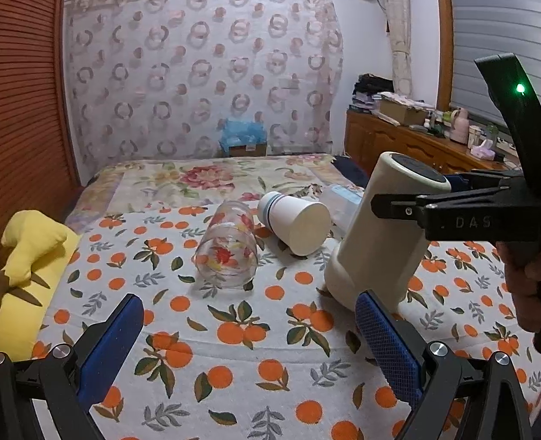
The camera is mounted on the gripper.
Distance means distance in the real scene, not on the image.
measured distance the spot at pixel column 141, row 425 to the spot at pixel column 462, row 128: 2004mm
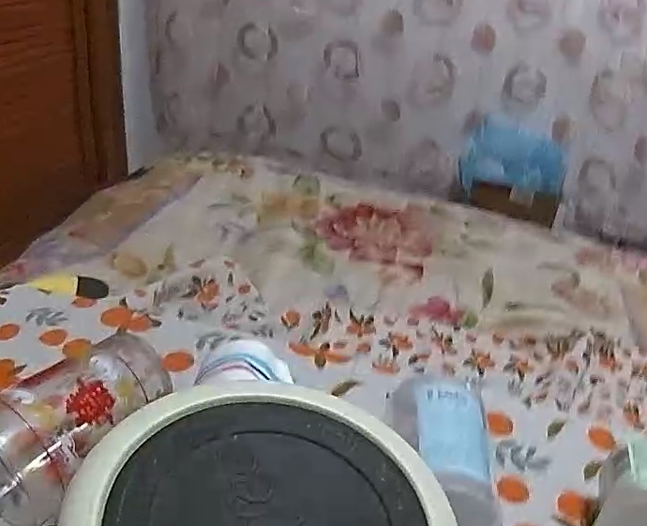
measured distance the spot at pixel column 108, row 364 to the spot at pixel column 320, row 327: 623mm
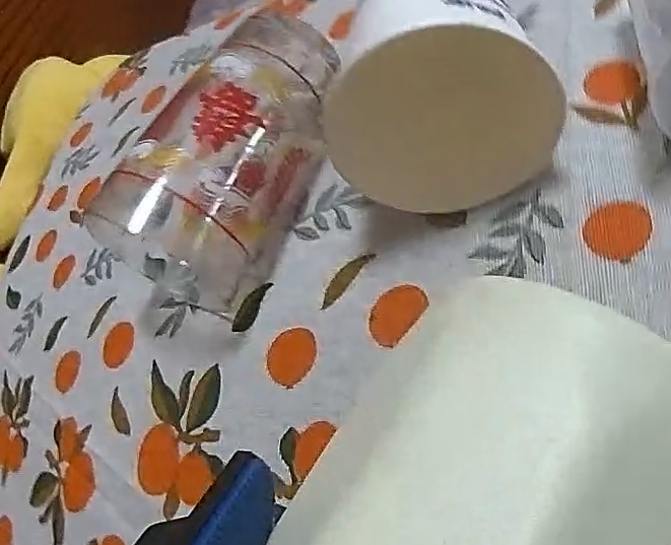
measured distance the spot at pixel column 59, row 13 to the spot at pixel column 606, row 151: 950mm
